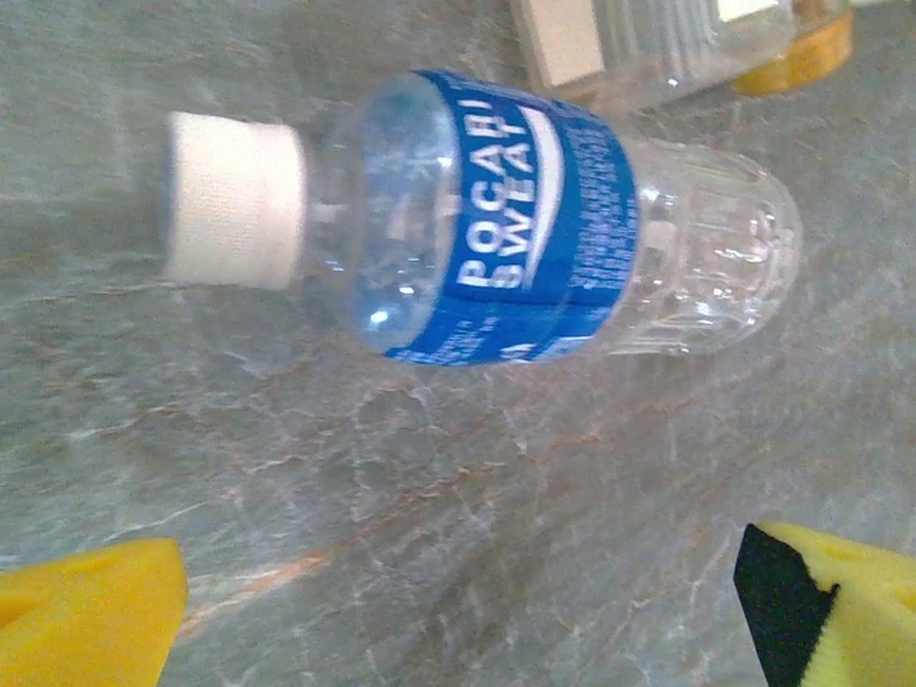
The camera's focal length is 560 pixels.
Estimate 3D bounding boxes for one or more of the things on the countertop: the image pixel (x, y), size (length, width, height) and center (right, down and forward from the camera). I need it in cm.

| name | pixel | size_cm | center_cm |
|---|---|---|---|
| clear plastic bottle | [448, 219] | [15.6, 5.4, 6.4] | [1.3, -2.7, 14.1] |

